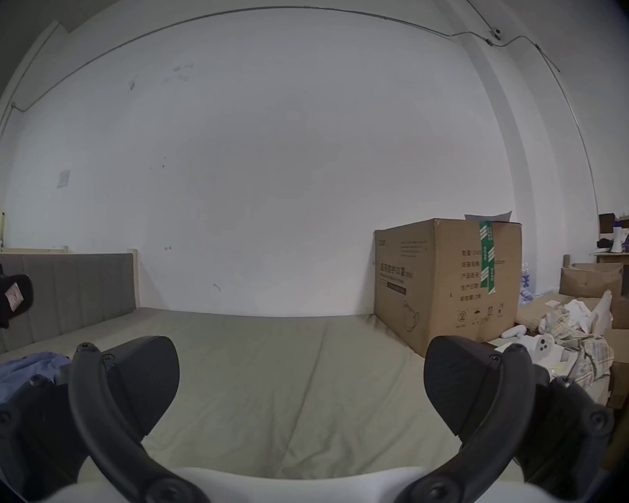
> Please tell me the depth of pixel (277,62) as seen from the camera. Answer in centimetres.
121.3 cm
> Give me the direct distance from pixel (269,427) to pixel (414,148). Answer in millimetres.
1637 mm
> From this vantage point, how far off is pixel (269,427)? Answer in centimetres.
37.8 cm
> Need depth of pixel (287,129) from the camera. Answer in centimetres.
123.1 cm
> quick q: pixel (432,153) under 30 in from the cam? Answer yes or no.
no
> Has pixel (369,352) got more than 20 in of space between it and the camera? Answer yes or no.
yes
